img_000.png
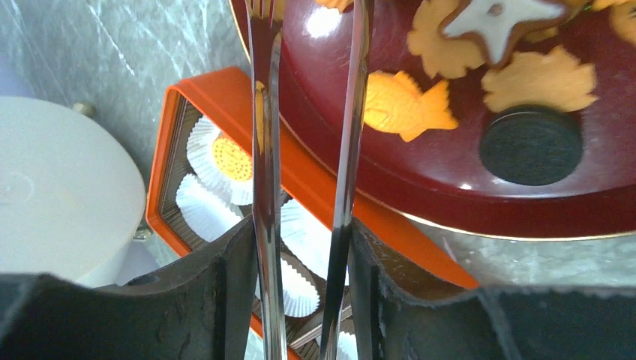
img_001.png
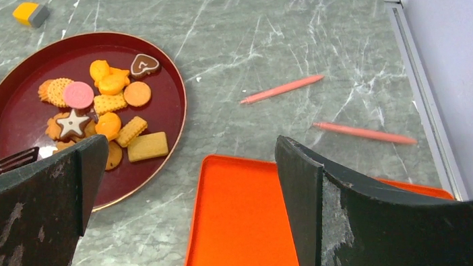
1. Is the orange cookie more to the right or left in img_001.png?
Left.
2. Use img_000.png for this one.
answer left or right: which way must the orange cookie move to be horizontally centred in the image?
Left.
